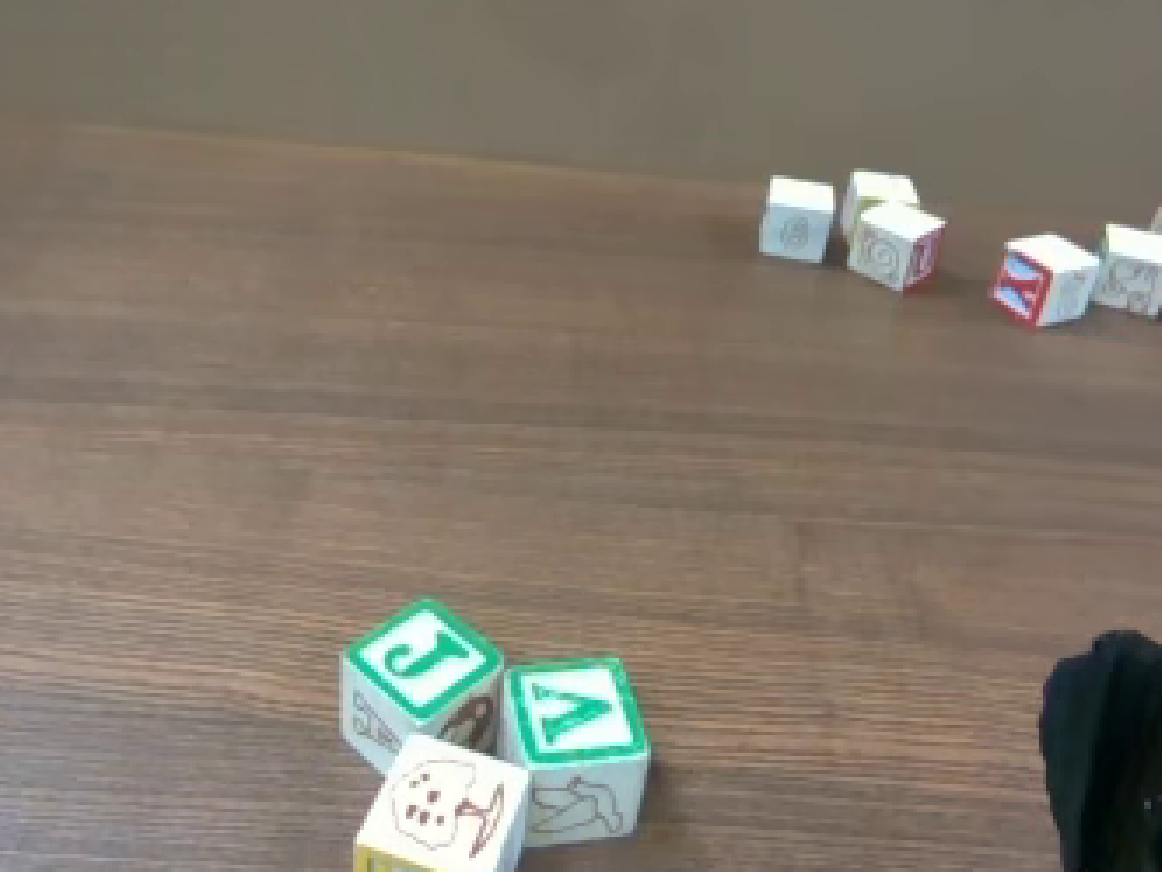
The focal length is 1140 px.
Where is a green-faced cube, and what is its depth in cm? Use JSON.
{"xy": [421, 667], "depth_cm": 27.6}
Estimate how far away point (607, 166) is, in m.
0.630
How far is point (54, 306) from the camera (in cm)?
45.5
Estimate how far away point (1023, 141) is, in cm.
60.7
